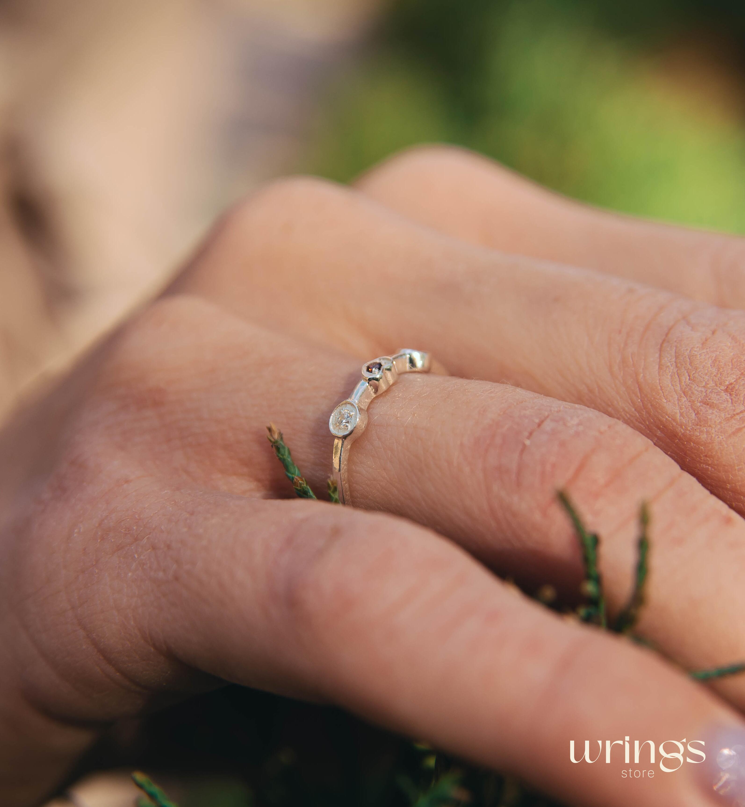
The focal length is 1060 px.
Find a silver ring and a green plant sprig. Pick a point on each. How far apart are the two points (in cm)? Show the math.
Silver ring: at (359, 403), depth ≈ 12.4 cm
Green plant sprig: at (289, 463), depth ≈ 11.6 cm
Difference in the image plane ≈ 1.0 cm
Depth difference = 12.4 - 11.6 = 0.8 cm
Straight-line distance = sqrt(difference in the image plane^2 + depth difference^2) = sqrt(1.0^2 + 0.8^2) = 1.3 cm
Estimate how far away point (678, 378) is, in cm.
12.8
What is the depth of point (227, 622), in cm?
10.8
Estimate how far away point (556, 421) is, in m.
0.114
